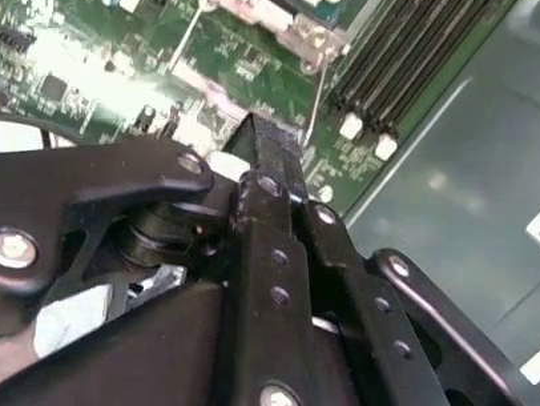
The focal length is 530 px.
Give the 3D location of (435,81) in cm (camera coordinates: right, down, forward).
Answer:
(8.0, -5.9, 26.1)

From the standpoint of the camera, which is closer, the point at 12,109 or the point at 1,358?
the point at 1,358

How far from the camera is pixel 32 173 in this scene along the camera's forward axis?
8.5 centimetres

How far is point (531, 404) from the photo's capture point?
0.103 meters

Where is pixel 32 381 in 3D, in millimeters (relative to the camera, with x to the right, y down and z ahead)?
(-28, 21, 60)

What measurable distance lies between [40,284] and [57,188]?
0.022m

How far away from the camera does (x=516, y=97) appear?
217mm

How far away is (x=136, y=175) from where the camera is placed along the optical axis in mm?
103

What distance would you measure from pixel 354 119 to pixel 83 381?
207 mm

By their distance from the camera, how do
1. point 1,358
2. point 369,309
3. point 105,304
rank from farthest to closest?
point 105,304 > point 369,309 > point 1,358

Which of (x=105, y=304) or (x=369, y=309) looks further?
(x=105, y=304)

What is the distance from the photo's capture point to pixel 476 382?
0.356 feet

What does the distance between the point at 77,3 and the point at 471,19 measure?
182 millimetres

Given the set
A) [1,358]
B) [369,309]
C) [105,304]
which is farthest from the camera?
[105,304]

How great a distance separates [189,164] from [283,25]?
0.461 ft

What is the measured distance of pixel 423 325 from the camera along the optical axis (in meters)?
0.116

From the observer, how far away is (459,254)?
0.202m

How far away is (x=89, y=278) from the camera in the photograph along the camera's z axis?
10.2cm

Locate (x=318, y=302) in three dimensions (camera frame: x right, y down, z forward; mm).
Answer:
(10, 20, 111)

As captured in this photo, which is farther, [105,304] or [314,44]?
[314,44]

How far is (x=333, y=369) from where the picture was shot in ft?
0.292

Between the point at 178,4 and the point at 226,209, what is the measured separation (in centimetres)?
14.8
